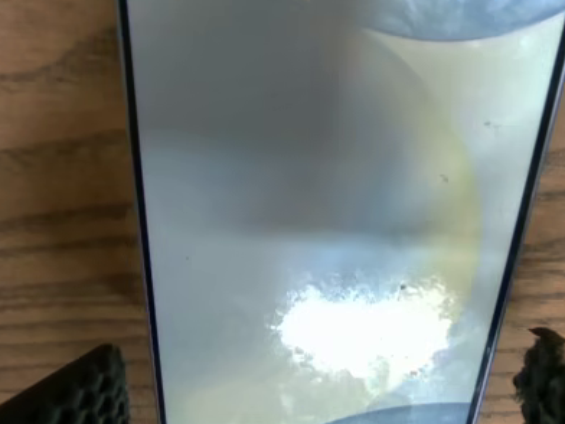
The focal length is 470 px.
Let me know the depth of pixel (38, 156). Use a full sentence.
The camera sees pixel (38, 156) at a depth of 0.099 m.
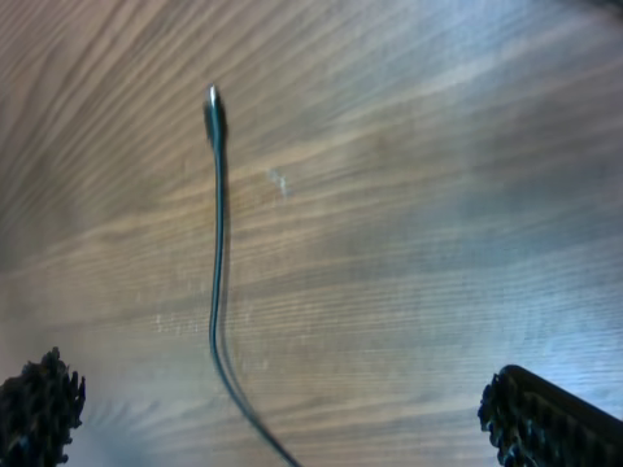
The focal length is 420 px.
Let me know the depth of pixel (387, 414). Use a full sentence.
The camera sees pixel (387, 414) at a depth of 0.264 m.
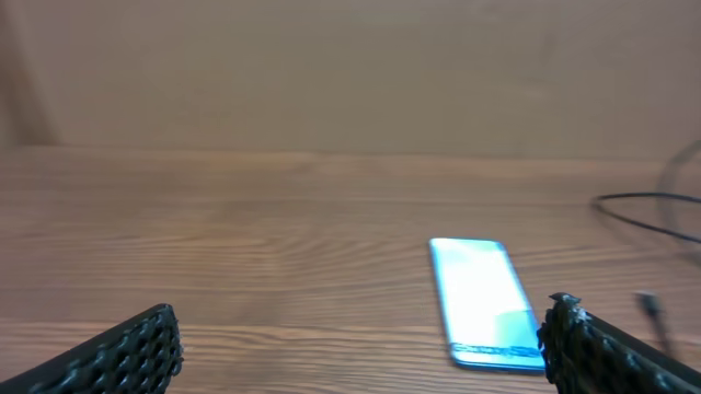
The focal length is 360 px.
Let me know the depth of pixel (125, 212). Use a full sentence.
The camera sees pixel (125, 212) at a depth of 0.445 m.
